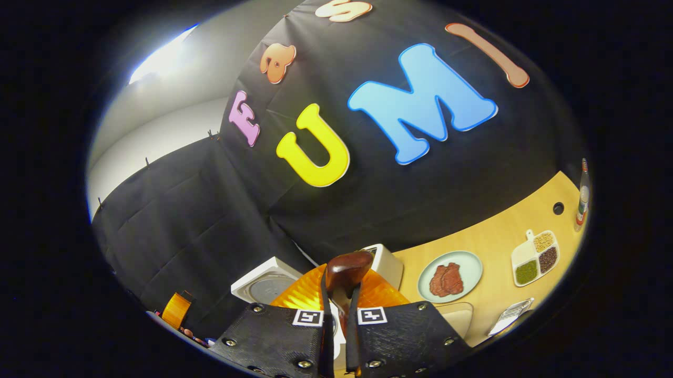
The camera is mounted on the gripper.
**Question:** How far back from the lens is the spot at (442, 134)?
A. 16.3 cm
B. 35.2 cm
**Answer:** B

**Question:** how far is the spot at (312, 175) from the spot at (452, 115) in real life
A. 102.3 cm
B. 52.6 cm
C. 198.9 cm
**Answer:** B

**Question:** does the camera sit more than 90 cm from the spot at (312, 150)
A. No
B. Yes
**Answer:** A

**Question:** So is the spot at (452, 115) further from the camera than 20 cm, would you say?
A. Yes
B. No
**Answer:** A

**Question:** How much distance separates the camera from the spot at (248, 95)?
A. 29.5 cm
B. 59.2 cm
**Answer:** B

**Question:** Is the spot at (471, 123) nearer than 64 cm to the camera or not?
A. No
B. Yes
**Answer:** B

**Question:** What's the camera depth reading for the spot at (343, 135)?
A. 11.0 cm
B. 50.6 cm
C. 30.4 cm
D. 18.3 cm
**Answer:** B

**Question:** Checking: how far is the spot at (312, 175) from my camera right now?
A. 63.8 cm
B. 109.0 cm
**Answer:** A

